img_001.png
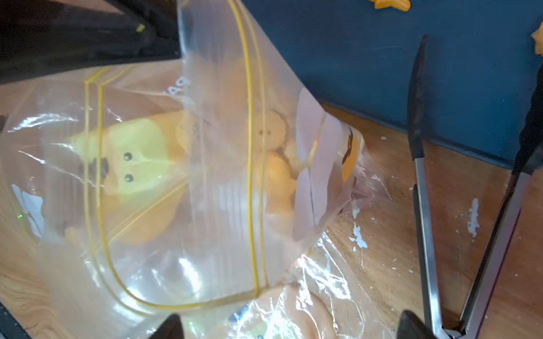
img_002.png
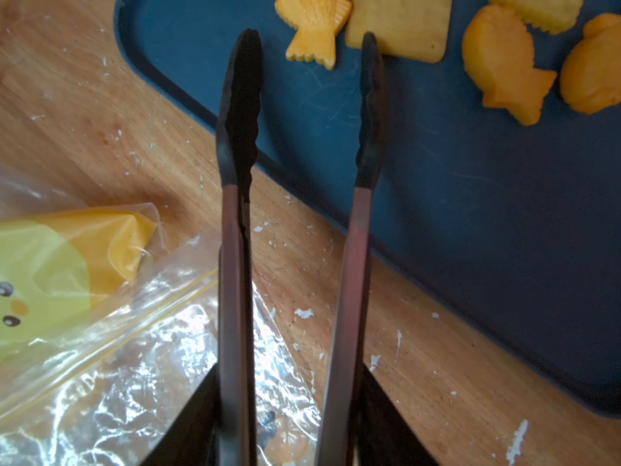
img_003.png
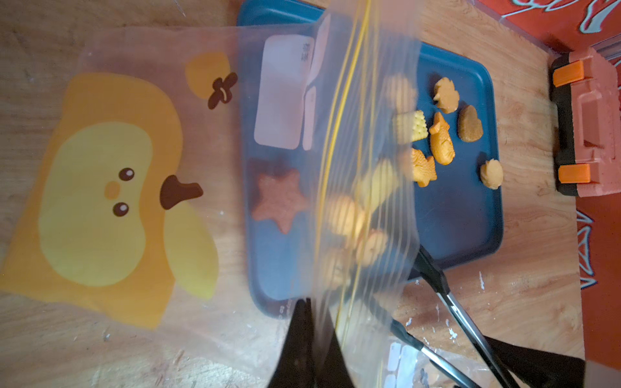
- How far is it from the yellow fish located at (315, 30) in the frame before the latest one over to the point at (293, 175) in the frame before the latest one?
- Approx. 3.0 inches.
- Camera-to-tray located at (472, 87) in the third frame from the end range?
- Approx. 9.4 inches.
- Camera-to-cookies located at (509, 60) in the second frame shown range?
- Approx. 5.8 inches.
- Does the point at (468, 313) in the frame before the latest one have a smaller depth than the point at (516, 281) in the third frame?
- Yes.
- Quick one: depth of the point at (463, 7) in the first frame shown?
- Approx. 10.1 inches.
